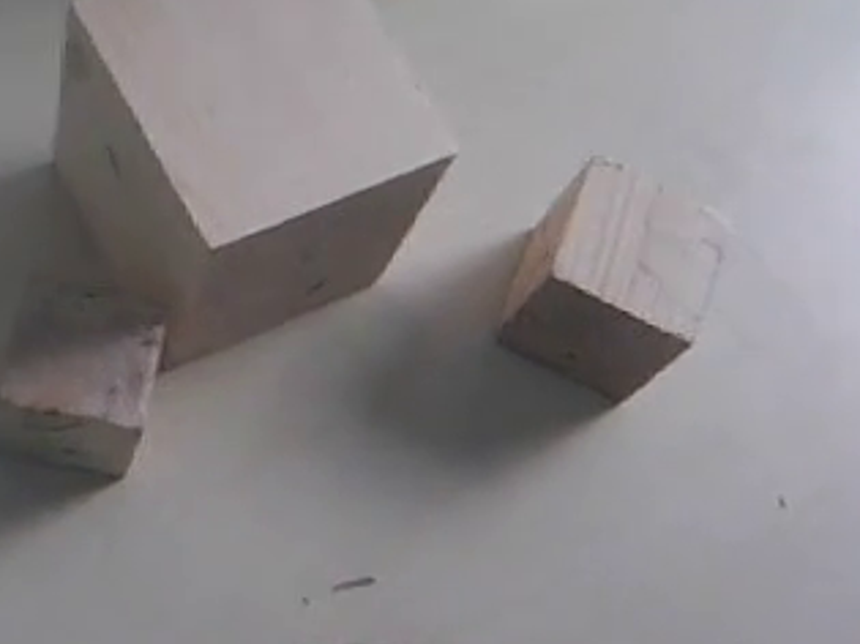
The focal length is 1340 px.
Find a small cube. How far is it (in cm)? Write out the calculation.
Location: (610, 293)
Endpoints: (568, 375), (662, 190)
Size in pixels = sqrt((662 - 568)^2 + (375 - 190)^2) = 208 px
True size ≈ 6.5 cm
Distance = focal length * true size / size in pixels = 1340 * 6.5 / 208 = 41.9 cm
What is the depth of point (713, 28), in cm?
51.8
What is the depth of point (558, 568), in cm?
41.3
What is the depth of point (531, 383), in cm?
43.6
